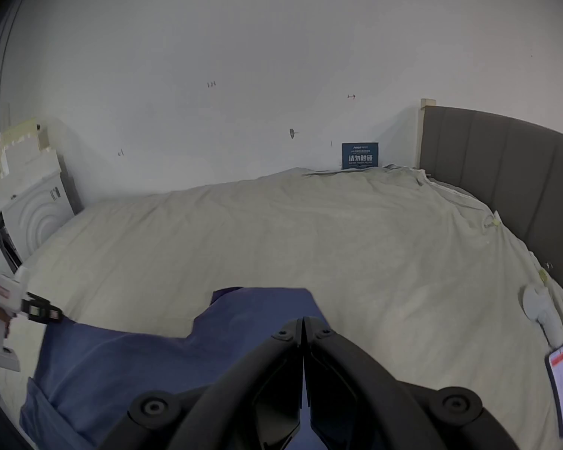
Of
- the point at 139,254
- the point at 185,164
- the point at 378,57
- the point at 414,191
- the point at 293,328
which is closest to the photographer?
the point at 293,328

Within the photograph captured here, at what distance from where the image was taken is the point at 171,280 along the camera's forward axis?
0.401m

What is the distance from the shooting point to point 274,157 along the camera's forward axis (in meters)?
0.955

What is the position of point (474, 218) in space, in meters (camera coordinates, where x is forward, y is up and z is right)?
(0.387, 0.019, 0.489)

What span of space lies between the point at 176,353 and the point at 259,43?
106.0cm

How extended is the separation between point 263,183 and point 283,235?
41.6 centimetres

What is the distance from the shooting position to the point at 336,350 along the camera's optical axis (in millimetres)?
70

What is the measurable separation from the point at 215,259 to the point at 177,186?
0.790m

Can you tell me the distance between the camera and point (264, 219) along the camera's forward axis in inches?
22.31

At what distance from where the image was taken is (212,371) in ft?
0.756

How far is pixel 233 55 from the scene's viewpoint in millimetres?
726

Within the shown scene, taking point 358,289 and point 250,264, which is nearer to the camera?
point 358,289

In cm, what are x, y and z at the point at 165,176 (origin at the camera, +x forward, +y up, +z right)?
(103.5, 25.8, -63.7)

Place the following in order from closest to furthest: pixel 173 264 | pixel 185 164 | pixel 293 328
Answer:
pixel 293 328
pixel 173 264
pixel 185 164

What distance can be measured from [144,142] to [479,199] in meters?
1.451

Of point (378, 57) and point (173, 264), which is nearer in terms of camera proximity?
point (173, 264)

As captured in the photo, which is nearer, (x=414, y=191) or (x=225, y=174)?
(x=414, y=191)

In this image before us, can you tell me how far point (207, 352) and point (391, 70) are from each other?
113.8 centimetres

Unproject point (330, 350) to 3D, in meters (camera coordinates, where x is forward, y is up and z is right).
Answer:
(0.070, -0.048, 0.017)

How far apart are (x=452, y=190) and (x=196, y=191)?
0.978m

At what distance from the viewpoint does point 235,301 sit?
0.312 meters

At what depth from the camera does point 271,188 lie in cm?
77.9

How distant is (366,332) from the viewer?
254 mm
